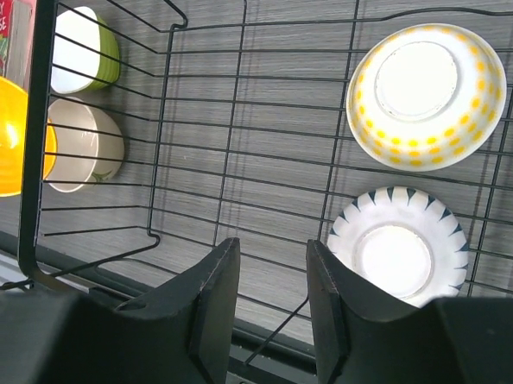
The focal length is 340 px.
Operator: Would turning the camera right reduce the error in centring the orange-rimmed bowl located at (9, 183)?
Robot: no
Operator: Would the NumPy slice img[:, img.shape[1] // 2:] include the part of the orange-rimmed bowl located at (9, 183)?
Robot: no
